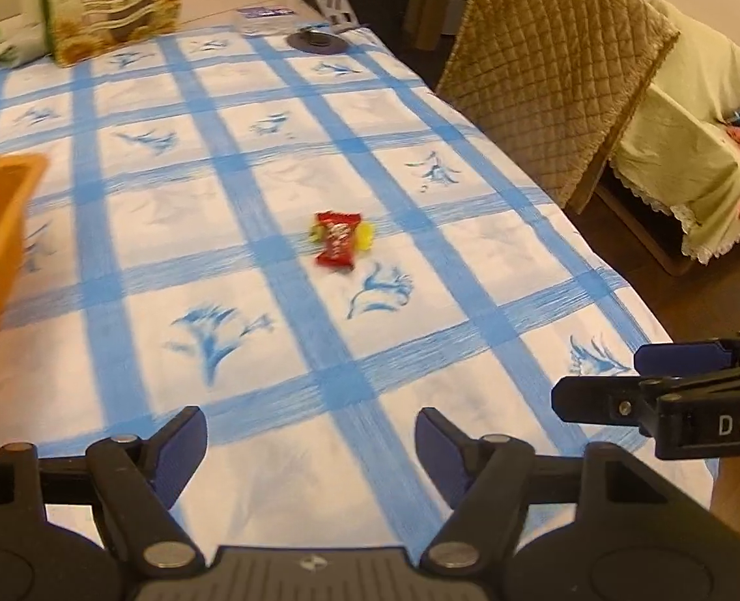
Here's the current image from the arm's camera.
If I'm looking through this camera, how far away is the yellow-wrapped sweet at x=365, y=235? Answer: 35.0 centimetres
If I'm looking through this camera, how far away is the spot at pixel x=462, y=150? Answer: 46.8 centimetres
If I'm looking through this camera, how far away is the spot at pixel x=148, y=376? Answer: 24.8 centimetres
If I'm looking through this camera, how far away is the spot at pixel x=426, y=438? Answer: 12.8 centimetres
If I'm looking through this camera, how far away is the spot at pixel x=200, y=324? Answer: 27.9 centimetres
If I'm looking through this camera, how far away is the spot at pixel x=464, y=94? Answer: 97.0 centimetres
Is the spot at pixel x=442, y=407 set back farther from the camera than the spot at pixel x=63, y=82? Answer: No
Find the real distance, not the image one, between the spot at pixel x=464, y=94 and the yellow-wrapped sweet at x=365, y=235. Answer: 76.5 centimetres
